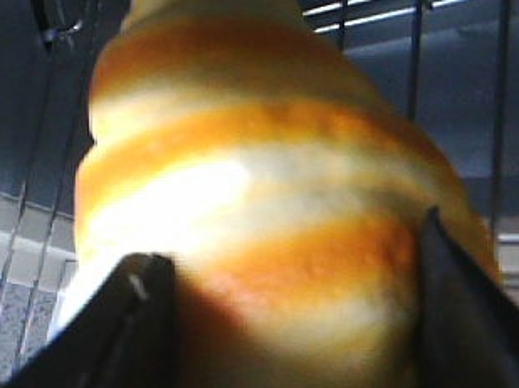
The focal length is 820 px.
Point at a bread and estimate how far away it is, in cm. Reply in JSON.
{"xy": [249, 158], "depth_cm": 10.5}
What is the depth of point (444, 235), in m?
0.113
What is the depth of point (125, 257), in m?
0.111
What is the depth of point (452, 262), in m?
0.104
